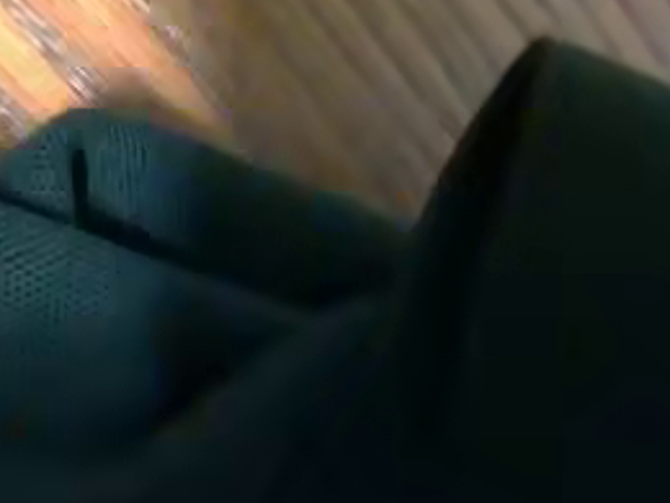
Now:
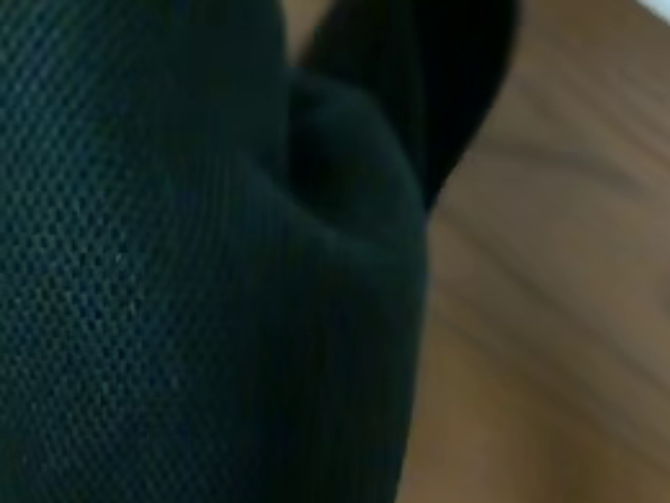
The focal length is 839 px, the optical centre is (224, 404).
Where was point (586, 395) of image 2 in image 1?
out of view
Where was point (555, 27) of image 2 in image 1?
out of view
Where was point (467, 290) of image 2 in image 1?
out of view
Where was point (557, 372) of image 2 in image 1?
out of view
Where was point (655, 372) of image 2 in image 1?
out of view
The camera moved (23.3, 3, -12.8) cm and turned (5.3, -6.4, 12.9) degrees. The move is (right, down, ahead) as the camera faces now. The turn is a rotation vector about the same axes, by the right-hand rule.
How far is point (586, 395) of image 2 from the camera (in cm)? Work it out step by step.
Match in image 1: out of view, so can't triangulate
Depth by eye ~ 32.1 cm
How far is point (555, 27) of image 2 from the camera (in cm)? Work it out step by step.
Match in image 1: out of view, so can't triangulate
Depth by eye ~ 31.9 cm
